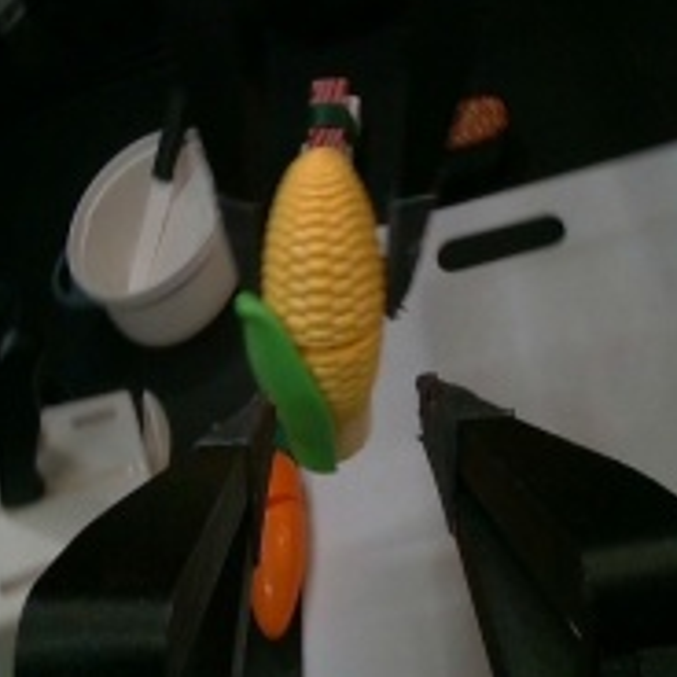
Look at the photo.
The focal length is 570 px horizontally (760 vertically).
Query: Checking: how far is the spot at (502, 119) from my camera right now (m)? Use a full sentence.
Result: The z-distance from the camera to the spot at (502, 119) is 0.369 metres.
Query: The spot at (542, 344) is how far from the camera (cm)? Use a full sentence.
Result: The distance from the camera to the spot at (542, 344) is 31.9 centimetres.
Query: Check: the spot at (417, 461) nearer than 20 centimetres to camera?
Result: no
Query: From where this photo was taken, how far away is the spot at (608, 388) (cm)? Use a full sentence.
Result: Seen from the camera, the spot at (608, 388) lies at a depth of 29.9 centimetres.
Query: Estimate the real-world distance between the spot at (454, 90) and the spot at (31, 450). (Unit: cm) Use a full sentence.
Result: The distance separating the spot at (454, 90) and the spot at (31, 450) is roughly 16.2 centimetres.
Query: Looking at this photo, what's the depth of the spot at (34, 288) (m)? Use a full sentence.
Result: The spot at (34, 288) sits 0.432 metres from the camera.
